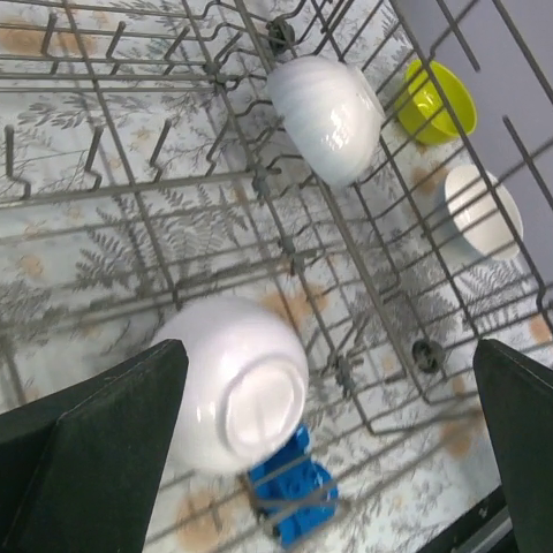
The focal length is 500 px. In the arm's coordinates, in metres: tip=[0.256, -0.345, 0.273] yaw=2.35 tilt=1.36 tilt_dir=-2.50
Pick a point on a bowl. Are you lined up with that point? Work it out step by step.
Bowl: at (244, 396)
Where the gripper would land if lowered vertically: (140, 441)
Gap right in the picture ≈ 0.028 m
Gap up in the picture ≈ 0.013 m
Picture right, in the arm's axes = (cos(yaw), sin(yaw)) = (cos(2.35), sin(2.35)) = (-0.703, 0.711)
Picture up, in the arm's axes = (-sin(yaw), cos(yaw)) = (-0.711, -0.703)
Move = gap right · picture right + gap up · picture up = 0.028 · (-0.703, 0.711) + 0.013 · (-0.711, -0.703) = (-0.029, 0.011) m
Goal = tip + move = (0.256, -0.345) + (-0.029, 0.011) = (0.227, -0.334) m
Length of the move = √((-0.029)² + 0.011²) = 0.031 m
Lined up (within 0.02 m)? 0.031 ≥ 0.02, so no
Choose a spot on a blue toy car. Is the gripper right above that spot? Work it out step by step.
Blue toy car: at (305, 477)
Where the gripper would land if lowered vertically: (140, 441)
Gap right in the picture ≈ 0.114 m
Gap up in the picture ≈ -0.021 m
Picture right, in the arm's axes = (cos(yaw), sin(yaw)) = (cos(2.35), sin(2.35)) = (-0.703, 0.711)
Picture up, in the arm's axes = (-sin(yaw), cos(yaw)) = (-0.711, -0.703)
Move = gap right · picture right + gap up · picture up = 0.114 · (-0.703, 0.711) + (-0.021) · (-0.711, -0.703) = (-0.065, 0.096) m
Goal = tip + move = (0.256, -0.345) + (-0.065, 0.096) = (0.191, -0.249) m
Length of the move = √((-0.065)² + 0.096²) = 0.116 m
Lined up (within 0.02 m)? 0.116 ≥ 0.02, so no
